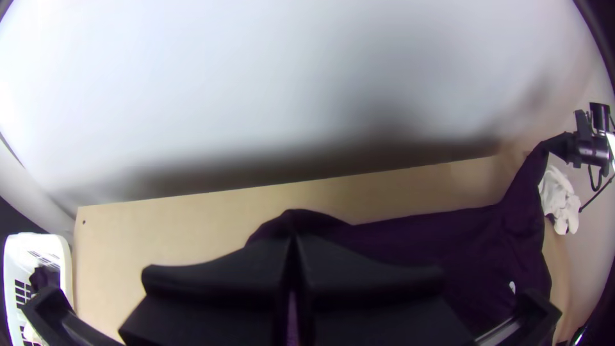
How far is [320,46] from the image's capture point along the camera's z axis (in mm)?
224

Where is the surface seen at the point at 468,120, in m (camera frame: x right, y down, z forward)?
(0.417, -0.135, 0.385)

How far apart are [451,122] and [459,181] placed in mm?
164

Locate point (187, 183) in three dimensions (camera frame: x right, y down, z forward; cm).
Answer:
(-20.9, 1.2, 40.7)

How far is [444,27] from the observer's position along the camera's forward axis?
0.642 ft

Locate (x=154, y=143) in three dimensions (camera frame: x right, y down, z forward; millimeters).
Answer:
(-220, -54, 303)

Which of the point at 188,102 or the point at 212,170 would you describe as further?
the point at 212,170

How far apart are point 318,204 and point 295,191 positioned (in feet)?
0.104

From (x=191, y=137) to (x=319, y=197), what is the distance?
0.689 feet

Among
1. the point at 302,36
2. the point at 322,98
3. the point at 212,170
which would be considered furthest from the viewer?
the point at 212,170

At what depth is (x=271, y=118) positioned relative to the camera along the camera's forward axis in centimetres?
31.4

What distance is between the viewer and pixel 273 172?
0.424 metres

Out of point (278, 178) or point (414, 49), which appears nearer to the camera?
point (414, 49)

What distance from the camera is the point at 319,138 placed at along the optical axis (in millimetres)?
368

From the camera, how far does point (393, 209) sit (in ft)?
0.875

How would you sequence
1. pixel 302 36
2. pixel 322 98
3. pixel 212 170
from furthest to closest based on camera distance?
1. pixel 212 170
2. pixel 322 98
3. pixel 302 36

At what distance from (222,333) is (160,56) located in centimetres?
26.8

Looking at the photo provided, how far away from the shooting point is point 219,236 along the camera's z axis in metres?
0.231

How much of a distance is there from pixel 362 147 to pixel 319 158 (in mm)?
88

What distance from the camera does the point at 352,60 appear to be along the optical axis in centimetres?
24.6

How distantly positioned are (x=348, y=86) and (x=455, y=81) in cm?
21.6

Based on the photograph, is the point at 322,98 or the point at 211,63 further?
the point at 322,98

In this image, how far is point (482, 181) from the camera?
310 millimetres
